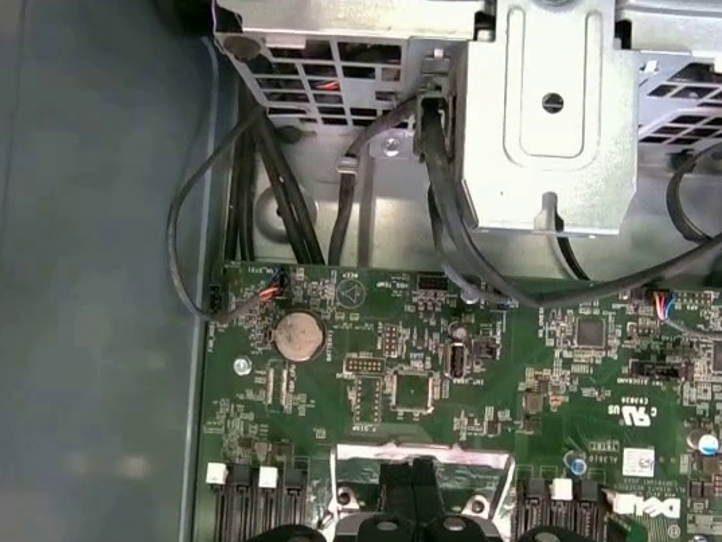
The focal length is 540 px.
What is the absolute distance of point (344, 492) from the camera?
0.687 feet

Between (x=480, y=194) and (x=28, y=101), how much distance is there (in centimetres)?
10.9

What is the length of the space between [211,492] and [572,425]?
152mm

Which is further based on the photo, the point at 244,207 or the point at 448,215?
the point at 244,207

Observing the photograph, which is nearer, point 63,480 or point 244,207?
point 63,480

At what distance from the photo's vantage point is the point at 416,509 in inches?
4.91

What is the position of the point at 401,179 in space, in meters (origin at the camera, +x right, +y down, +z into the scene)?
(0.018, -0.042, 0.242)

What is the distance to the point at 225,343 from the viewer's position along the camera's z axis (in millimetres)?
228

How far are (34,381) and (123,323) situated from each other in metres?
0.041

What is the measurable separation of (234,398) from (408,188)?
119mm

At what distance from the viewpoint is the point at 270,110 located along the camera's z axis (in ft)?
0.731

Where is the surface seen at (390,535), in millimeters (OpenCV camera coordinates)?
(6, 51, 103)

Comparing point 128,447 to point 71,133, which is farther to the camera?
point 128,447

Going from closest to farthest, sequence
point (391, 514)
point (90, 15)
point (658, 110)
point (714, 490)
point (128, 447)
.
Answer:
point (391, 514) → point (90, 15) → point (128, 447) → point (658, 110) → point (714, 490)

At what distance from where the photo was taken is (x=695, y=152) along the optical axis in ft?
0.776

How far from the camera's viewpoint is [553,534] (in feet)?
0.342

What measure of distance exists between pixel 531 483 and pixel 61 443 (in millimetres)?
163

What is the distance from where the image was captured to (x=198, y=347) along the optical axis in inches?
8.82

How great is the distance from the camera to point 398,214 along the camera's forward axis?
24.2 cm

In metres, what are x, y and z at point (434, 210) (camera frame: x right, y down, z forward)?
(0.024, -0.020, 0.172)

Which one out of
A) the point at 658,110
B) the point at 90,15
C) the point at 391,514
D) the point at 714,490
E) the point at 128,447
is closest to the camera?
the point at 391,514

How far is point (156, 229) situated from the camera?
18.2cm

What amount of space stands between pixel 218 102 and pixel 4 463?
0.515 feet
